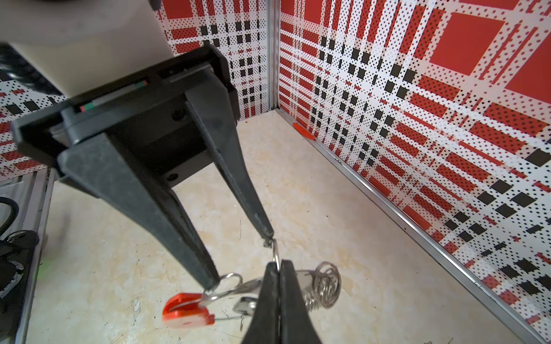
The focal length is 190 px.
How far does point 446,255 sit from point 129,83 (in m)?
0.61

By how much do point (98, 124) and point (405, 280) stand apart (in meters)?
0.51

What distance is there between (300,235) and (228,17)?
2.052 feet

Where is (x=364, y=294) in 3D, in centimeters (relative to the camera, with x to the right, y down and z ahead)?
(16.4, 22.7, 37.2)

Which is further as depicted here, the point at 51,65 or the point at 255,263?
the point at 255,263

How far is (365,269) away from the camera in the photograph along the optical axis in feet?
1.32

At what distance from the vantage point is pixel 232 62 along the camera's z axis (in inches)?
26.38

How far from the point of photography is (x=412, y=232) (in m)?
0.47

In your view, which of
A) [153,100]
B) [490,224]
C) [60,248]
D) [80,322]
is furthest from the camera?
[60,248]

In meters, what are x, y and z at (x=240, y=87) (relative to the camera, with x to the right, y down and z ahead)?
(-0.145, -0.291, 0.739)

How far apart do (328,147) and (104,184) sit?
26.30 inches

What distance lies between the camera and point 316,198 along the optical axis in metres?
0.52

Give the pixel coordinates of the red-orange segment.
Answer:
(186, 310)

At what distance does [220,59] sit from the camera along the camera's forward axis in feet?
0.38

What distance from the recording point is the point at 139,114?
8.9 cm

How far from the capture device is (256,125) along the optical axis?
724 millimetres

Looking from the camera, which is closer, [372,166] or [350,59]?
[350,59]

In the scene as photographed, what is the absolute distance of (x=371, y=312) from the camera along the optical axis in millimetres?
353
